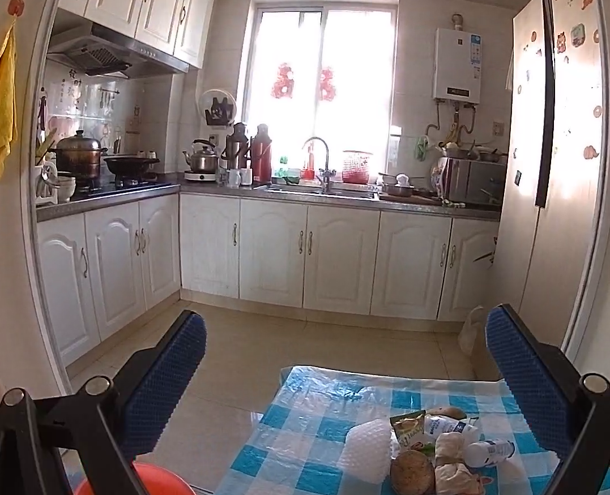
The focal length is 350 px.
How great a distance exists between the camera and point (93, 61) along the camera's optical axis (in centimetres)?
146.0

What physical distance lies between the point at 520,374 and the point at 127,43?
1.889 m

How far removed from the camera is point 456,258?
1821 mm

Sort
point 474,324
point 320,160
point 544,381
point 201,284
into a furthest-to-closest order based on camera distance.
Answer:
point 320,160
point 201,284
point 474,324
point 544,381

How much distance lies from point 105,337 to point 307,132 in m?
1.855

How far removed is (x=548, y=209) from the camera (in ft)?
3.050

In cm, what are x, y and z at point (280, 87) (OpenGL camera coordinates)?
(-20.1, 116.7, -235.9)

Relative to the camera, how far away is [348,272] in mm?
1968

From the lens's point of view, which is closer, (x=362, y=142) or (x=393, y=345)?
(x=393, y=345)

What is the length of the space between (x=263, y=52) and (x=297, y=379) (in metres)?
2.428

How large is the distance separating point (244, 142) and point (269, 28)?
965mm

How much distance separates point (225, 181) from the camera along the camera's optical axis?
213.9 cm

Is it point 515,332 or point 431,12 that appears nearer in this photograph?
point 515,332

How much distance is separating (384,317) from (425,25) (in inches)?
79.34

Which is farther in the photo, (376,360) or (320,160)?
(320,160)

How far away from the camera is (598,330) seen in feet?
1.545

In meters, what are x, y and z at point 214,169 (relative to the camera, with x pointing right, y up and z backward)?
(-0.628, 0.517, -2.284)

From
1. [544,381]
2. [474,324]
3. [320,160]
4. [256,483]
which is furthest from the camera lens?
[320,160]

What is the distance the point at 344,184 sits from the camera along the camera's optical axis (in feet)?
7.626

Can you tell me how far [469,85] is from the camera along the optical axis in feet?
6.371

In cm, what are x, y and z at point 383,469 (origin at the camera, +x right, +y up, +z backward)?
(9.4, -30.0, -38.6)

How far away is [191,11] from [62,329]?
6.781 ft

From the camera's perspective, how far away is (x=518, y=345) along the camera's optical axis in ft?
0.272
